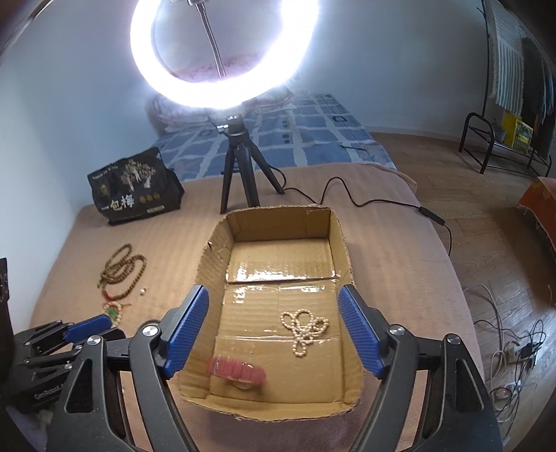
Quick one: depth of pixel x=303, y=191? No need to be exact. It's 0.42 metres away.
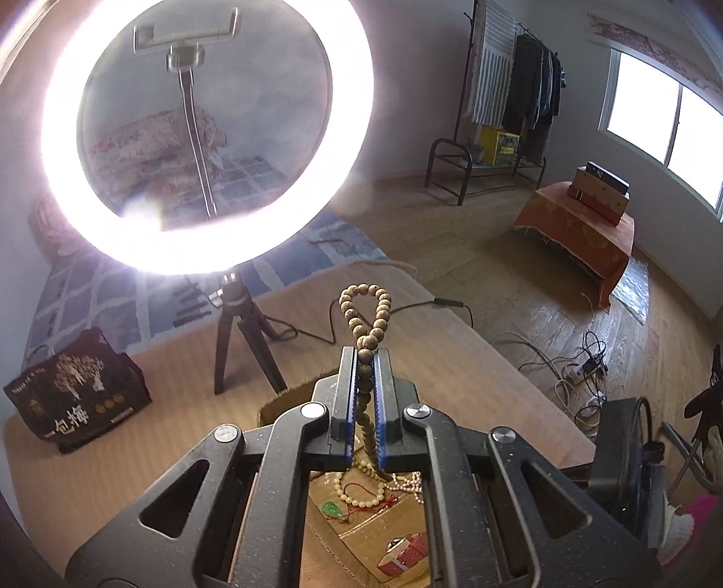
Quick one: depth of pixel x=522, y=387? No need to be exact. It's 0.38 metres away.
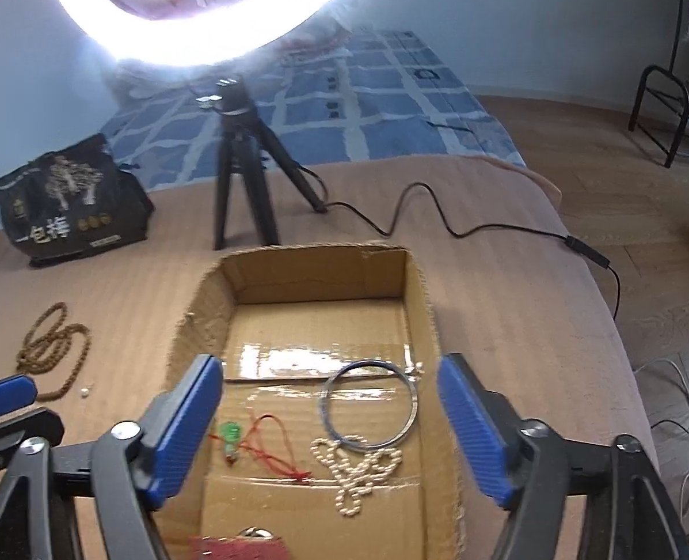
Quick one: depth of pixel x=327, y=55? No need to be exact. It's 0.87 metres away.
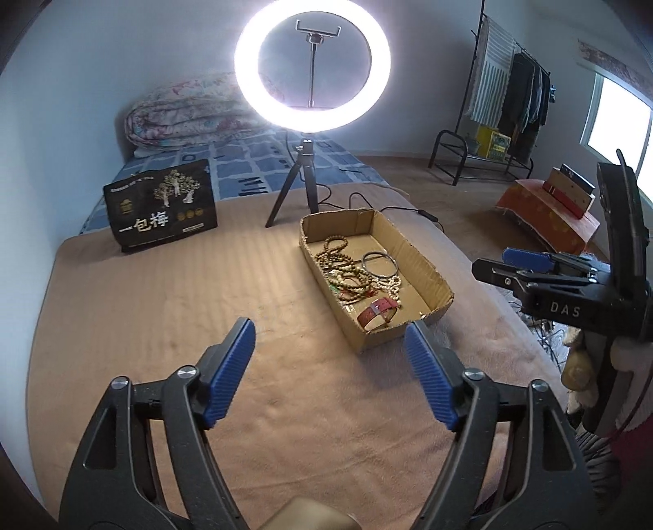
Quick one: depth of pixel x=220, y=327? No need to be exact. It's 0.33 metres away.
